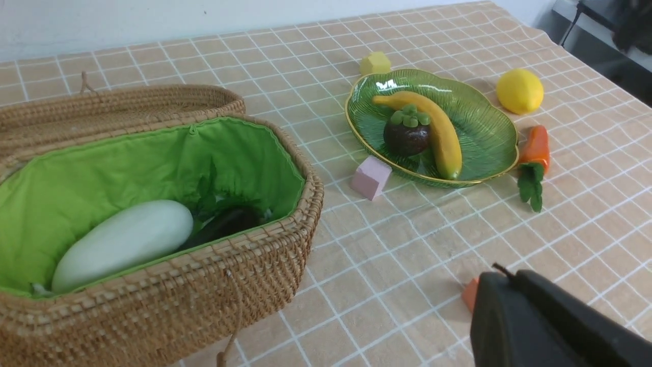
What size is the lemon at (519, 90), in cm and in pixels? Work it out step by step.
Actual span ≈ 7.7 cm
Edge pixels: (510, 71), (530, 112)
Apparent span = sqrt((530 - 510)^2 + (112 - 71)^2) = 46 px
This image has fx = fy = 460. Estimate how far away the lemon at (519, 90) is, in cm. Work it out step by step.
Distance from the camera = focal length * actual span / apparent span = 460 * 7.7 / 46 = 77.0 cm
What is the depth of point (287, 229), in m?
0.36
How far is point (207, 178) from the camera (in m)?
0.47
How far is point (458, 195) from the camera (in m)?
0.63
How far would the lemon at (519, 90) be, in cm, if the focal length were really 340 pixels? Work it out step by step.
Distance from the camera = focal length * actual span / apparent span = 340 * 7.7 / 46 = 56.9 cm
